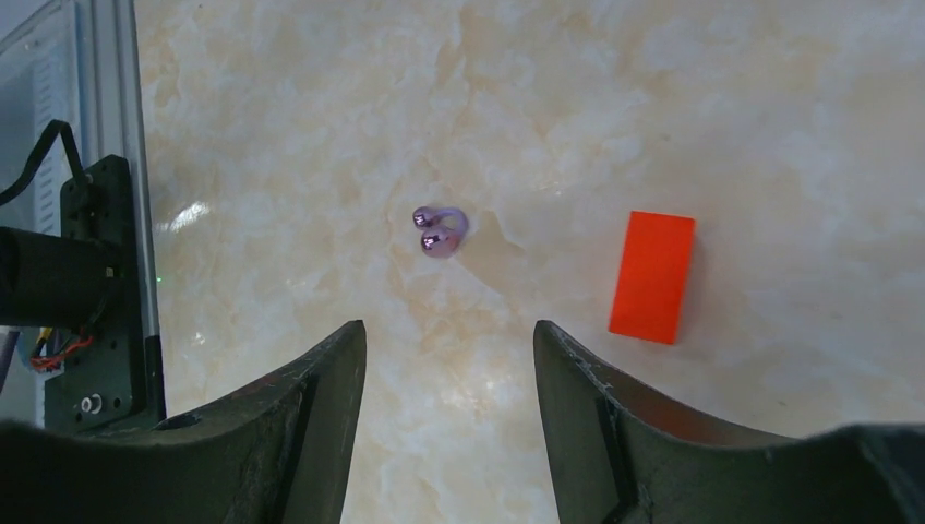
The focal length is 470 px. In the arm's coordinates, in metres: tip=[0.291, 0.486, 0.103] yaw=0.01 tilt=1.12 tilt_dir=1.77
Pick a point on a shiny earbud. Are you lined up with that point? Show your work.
Shiny earbud: at (441, 237)
Where the gripper would land, going straight down: (516, 343)
Gap right in the image ≈ -0.033 m
Gap up in the image ≈ 0.052 m
Image right, in the arm's axes = (cos(yaw), sin(yaw)) = (cos(0.01), sin(0.01)) = (1.000, 0.010)
Image up, in the arm's axes = (-sin(yaw), cos(yaw)) = (-0.010, 1.000)
Move = gap right × image right + gap up × image up = -0.033 × (1.000, 0.010) + 0.052 × (-0.010, 1.000) = (-0.034, 0.052) m
Target = tip + move = (0.291, 0.486) + (-0.034, 0.052) = (0.257, 0.538) m
Distance to move = √((-0.034)² + 0.052²) = 0.062 m
Lined up (within 0.02 m)? 0.062 ≥ 0.02, so no
